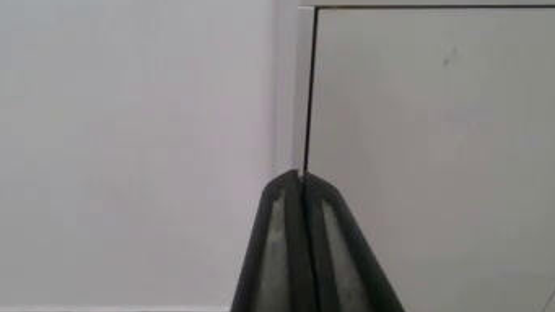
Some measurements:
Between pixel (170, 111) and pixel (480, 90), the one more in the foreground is pixel (480, 90).
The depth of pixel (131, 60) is 686 mm.
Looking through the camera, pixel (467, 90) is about 383 mm away.
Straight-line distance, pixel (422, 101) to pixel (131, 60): 428 mm.
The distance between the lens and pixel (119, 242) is 877 mm.
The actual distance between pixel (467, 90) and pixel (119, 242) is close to 668 mm.
